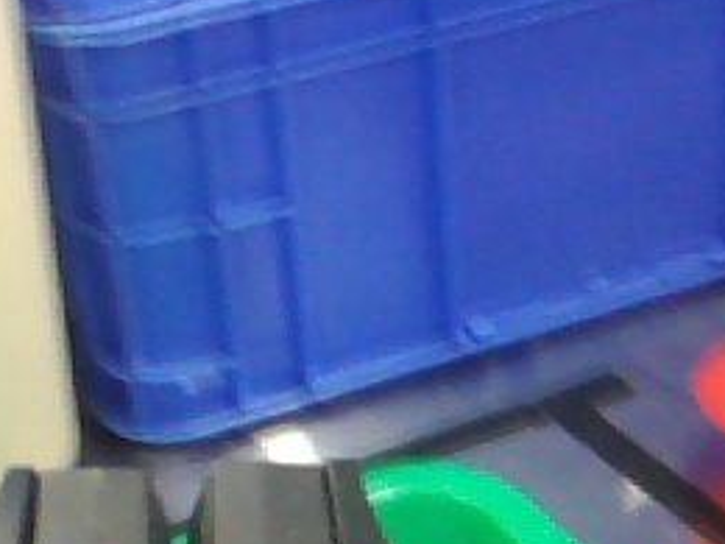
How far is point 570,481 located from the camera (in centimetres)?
49.0

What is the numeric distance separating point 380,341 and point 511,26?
0.425 ft

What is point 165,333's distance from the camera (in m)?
0.495

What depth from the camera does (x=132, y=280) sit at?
1.586ft

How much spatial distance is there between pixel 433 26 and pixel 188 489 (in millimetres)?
188

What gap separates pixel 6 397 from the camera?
0.448 metres

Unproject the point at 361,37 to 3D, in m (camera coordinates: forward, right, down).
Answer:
(0.484, 0.000, -0.082)

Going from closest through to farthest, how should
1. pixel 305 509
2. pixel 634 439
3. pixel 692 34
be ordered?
pixel 305 509 < pixel 634 439 < pixel 692 34

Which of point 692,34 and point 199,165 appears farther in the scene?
point 692,34

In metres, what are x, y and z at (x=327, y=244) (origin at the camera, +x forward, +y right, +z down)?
(0.512, -0.013, -0.010)

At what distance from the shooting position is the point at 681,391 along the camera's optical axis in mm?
533

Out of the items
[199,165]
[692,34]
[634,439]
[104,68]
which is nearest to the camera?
[104,68]

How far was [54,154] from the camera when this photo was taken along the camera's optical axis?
474 mm

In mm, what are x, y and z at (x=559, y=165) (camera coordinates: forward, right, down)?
(549, 75, -41)

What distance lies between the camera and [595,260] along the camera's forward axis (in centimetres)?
57.6

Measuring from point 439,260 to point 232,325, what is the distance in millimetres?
88

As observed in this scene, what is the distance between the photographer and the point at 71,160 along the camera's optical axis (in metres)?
0.468

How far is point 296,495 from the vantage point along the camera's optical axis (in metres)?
0.109

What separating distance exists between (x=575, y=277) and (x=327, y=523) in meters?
0.478

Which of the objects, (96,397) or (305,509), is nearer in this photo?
(305,509)

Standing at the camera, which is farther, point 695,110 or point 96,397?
point 695,110

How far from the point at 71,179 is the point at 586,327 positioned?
0.739 feet
